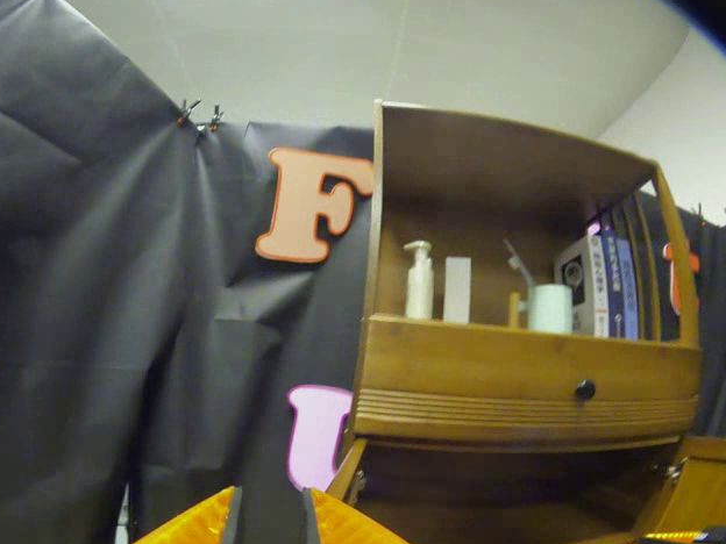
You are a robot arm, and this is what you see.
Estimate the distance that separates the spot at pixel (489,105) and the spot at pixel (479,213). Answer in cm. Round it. Around 133 centimetres
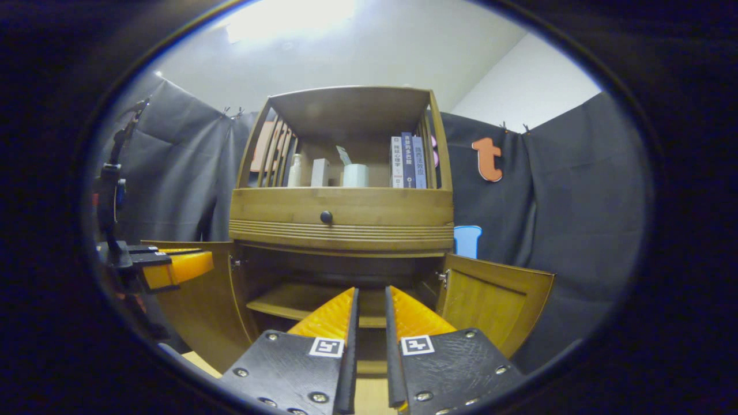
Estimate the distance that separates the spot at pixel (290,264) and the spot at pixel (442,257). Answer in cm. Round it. Around 57 centimetres
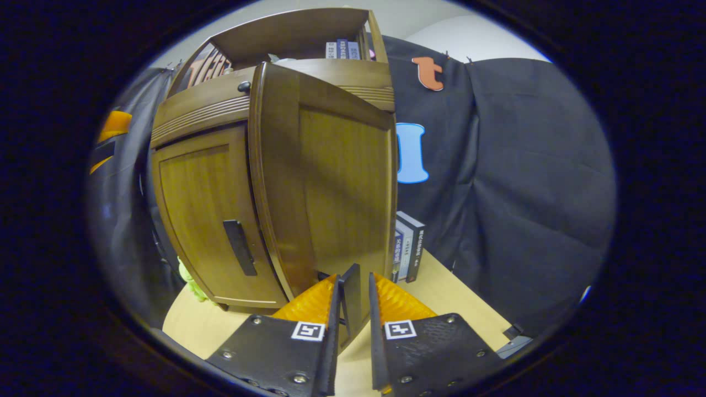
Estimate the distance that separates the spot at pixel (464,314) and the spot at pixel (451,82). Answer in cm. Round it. Around 107 centimetres
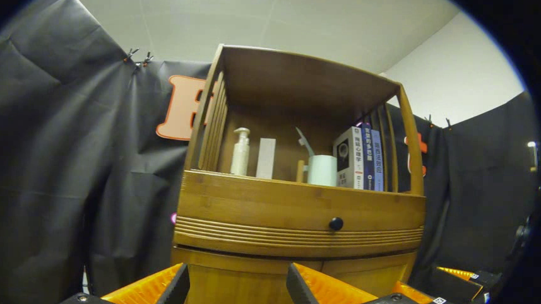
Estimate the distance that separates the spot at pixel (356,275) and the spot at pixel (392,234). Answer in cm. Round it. Around 11 centimetres
